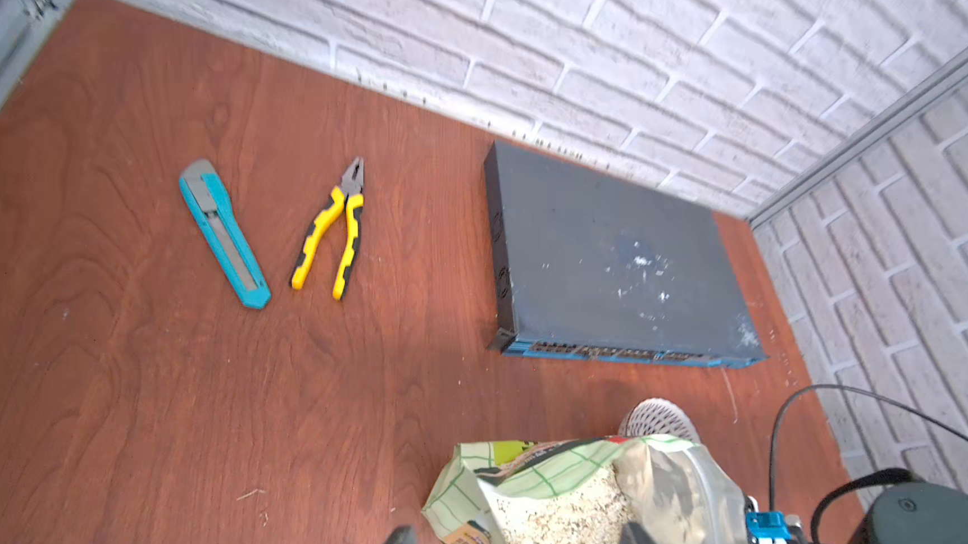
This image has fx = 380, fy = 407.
In camera terms, does the TCP go up or down to point at the teal box cutter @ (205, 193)?

up

What distance along the pointing axis separates the jaws from the teal box cutter?

about 31.5 centimeters

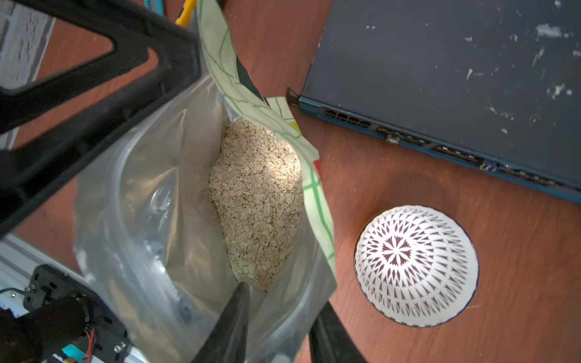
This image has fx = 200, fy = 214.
What distance along the pointing axis separates the jaws from the white openwork breakfast bowl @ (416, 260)?

about 11.5 centimeters

